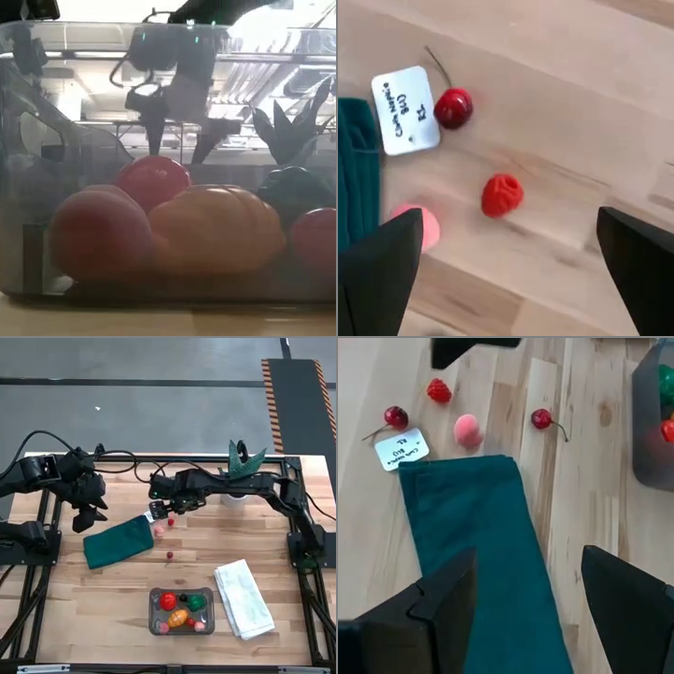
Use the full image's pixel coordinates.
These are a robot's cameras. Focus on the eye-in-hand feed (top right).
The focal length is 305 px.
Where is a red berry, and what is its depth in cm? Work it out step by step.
Position in the image: (502, 195)
Edges: (502, 173), (502, 216)
Size in the image = 216 - 173 = 43 px
Actual size ≈ 2.5 cm
Distance = focal length · actual size / size in the image = 305 · 2.5 / 43 = 17.7 cm
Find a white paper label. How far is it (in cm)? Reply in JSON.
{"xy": [404, 121], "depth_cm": 18.7}
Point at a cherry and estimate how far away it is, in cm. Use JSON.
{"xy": [453, 108], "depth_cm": 16.7}
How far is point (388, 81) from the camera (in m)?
0.186
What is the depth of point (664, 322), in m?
0.072
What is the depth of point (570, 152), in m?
0.179
